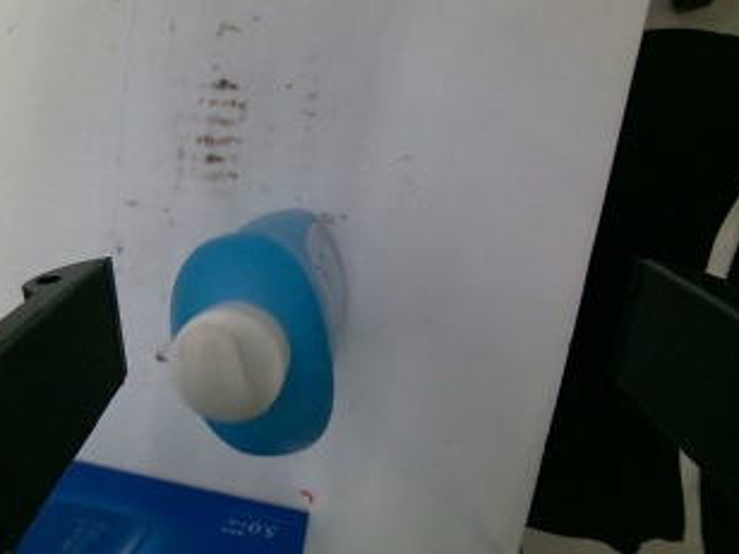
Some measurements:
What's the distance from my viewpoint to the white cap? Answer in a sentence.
The white cap has a depth from the camera of 13.6 cm.
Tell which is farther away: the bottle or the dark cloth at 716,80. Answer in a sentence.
In this photo, of the bottle and the dark cloth at 716,80, the more distant one is the dark cloth.
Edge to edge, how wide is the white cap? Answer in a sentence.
Side to side, the width of the white cap is about 3.2 cm.
